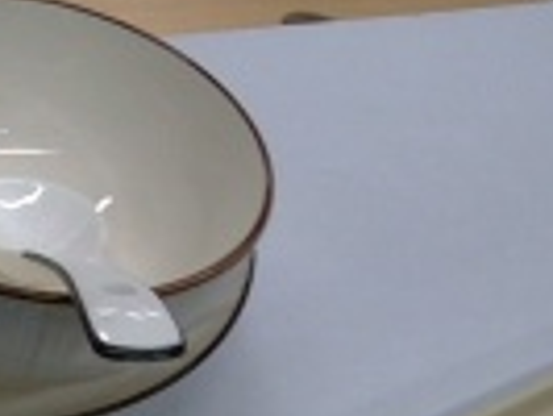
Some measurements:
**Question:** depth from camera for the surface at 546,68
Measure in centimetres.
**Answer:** 53.8cm

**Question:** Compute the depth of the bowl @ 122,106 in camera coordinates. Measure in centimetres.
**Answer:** 26.0cm

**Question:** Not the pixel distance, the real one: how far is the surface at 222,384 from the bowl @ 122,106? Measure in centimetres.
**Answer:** 8.8cm

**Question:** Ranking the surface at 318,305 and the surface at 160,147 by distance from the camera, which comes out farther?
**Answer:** the surface at 318,305

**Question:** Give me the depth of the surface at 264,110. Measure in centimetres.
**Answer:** 40.3cm

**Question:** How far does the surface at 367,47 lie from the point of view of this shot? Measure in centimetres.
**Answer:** 48.5cm

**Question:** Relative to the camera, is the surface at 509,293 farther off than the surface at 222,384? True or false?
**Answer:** true

